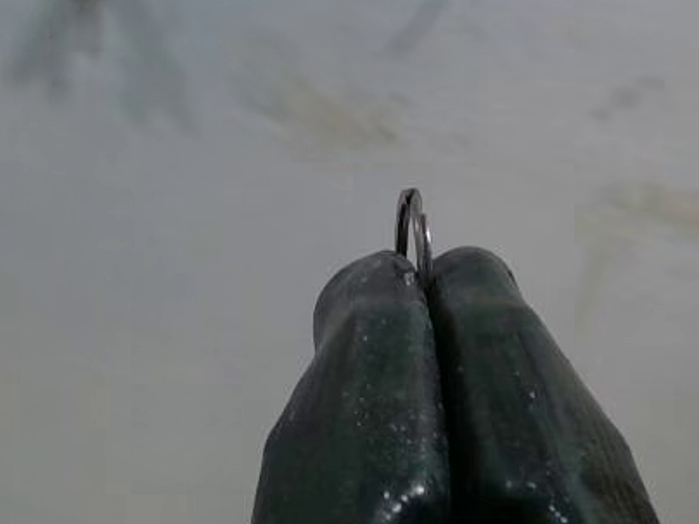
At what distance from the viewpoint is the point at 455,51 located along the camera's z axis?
490 millimetres

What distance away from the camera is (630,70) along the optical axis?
0.485 m

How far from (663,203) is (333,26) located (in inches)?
10.79

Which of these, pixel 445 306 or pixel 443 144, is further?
pixel 443 144

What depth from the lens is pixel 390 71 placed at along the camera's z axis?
0.499 metres

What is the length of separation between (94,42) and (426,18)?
24.2cm

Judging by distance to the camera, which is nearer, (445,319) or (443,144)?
(445,319)

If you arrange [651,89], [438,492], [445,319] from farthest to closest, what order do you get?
[651,89], [445,319], [438,492]

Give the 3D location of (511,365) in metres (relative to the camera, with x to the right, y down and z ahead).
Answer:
(0.016, 0.010, 0.068)

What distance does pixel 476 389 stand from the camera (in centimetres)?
6.7

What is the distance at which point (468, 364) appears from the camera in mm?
70

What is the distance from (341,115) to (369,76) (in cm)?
3.4

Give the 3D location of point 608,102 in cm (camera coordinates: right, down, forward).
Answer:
(18.4, -11.3, 49.4)

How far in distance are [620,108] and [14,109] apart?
1.475 feet

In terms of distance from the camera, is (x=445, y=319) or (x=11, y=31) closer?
(x=445, y=319)

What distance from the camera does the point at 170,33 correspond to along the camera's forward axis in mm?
501

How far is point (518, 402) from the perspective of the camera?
0.064 metres

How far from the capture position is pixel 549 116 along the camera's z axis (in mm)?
500

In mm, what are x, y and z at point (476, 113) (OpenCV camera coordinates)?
(92, -108, 503)

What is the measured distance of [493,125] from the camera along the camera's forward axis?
1.657 ft

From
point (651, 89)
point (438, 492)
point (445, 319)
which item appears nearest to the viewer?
point (438, 492)
